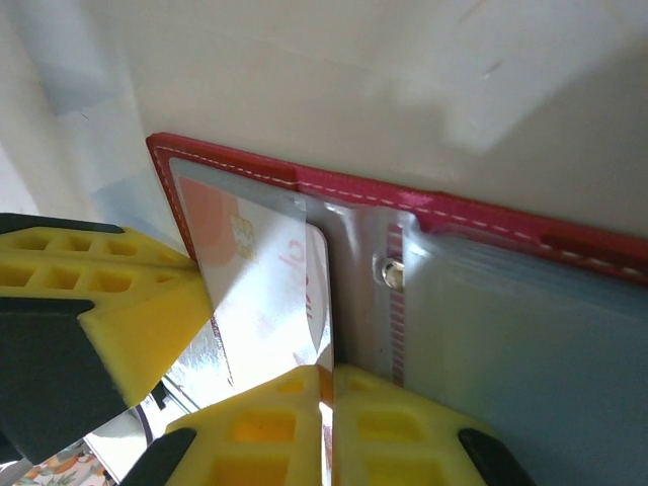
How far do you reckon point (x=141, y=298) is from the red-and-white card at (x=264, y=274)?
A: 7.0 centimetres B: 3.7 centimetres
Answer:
B
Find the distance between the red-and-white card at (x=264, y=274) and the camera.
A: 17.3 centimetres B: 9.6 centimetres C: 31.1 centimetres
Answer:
B
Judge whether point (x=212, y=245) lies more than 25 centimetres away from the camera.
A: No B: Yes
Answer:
A
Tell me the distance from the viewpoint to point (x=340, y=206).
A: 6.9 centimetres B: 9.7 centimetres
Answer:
A
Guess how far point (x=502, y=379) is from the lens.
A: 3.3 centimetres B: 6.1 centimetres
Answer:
B
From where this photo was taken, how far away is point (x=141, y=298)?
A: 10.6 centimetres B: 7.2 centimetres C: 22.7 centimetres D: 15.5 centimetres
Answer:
A
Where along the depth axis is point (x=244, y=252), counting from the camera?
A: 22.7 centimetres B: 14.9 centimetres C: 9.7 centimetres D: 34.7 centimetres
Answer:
C
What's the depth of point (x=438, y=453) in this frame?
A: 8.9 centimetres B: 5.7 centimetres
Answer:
B
